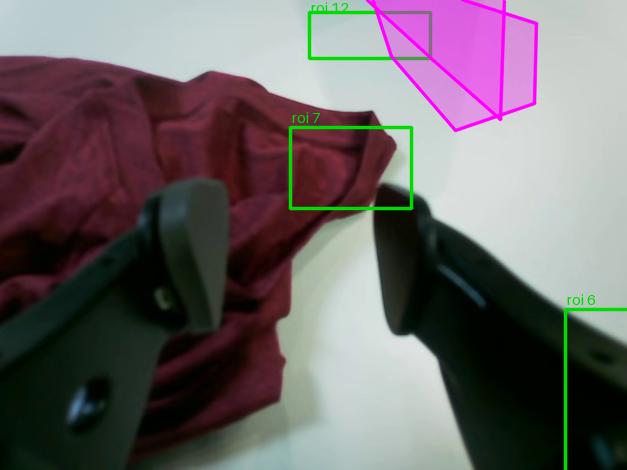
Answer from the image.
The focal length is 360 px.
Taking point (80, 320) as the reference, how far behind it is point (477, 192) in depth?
18.1cm

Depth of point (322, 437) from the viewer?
17.6cm

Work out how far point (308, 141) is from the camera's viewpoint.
21.3cm

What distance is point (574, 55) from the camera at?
31.1cm

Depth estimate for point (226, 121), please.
19.7cm

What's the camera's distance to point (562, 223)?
24.5cm

